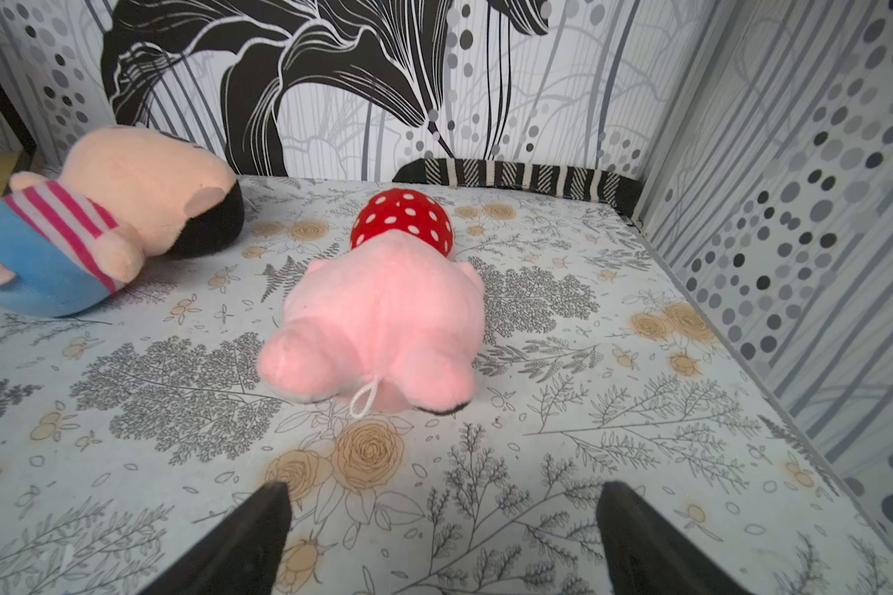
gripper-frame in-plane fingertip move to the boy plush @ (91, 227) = left 24.1 cm, up 2.9 cm
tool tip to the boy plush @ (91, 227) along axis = 16.6 cm
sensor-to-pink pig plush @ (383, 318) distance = 15.7 cm
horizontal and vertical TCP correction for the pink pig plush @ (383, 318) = left 2.9 cm, up 1.3 cm
